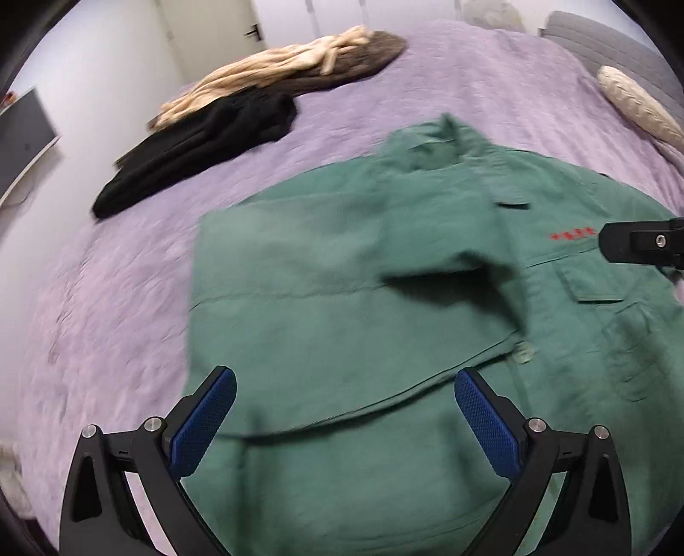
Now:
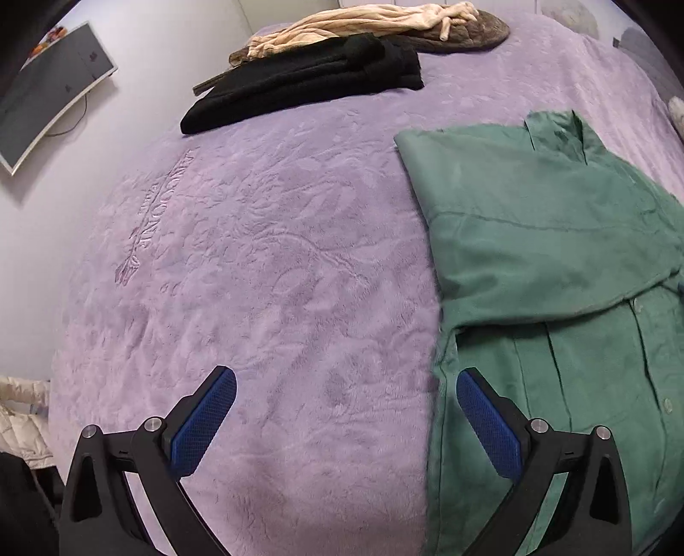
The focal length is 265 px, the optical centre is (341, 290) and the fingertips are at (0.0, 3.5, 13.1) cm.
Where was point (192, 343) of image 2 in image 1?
[87, 414]
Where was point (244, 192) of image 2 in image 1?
[113, 289]
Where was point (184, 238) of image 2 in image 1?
[83, 328]
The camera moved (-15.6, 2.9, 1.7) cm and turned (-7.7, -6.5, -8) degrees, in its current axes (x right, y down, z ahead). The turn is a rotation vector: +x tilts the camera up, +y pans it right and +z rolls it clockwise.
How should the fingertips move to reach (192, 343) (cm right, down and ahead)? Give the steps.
Match in image 1: (87, 414)
Lens distortion: too large to triangulate
Estimated depth ≈ 19.5 cm
Right of the camera ≈ -12.6 cm
Down from the camera ≈ 4.5 cm
From the fingertips = (right, down, depth) - fingertips = (-12.6, 4.5, 19.5) - (0.0, 3.5, 13.1) = (-12.6, 1.0, 6.4) cm
Between the fingers? no
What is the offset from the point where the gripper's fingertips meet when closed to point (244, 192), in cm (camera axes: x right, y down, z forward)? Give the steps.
Match in image 1: (113, 289)
Lens distortion: too large to triangulate
Estimated depth ≈ 26.1 cm
Right of the camera ≈ -10.6 cm
Down from the camera ≈ -10.8 cm
From the fingertips = (right, down, depth) - fingertips = (-10.6, -10.8, 26.1) - (0.0, 3.5, 13.1) = (-10.6, -14.3, 13.0) cm
Between the fingers? no
